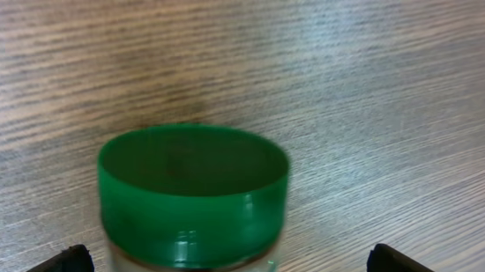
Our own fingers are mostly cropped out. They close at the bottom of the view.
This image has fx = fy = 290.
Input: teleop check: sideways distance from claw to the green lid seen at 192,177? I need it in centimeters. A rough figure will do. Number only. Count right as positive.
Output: -1
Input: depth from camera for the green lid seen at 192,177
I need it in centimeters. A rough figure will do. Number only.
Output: 9
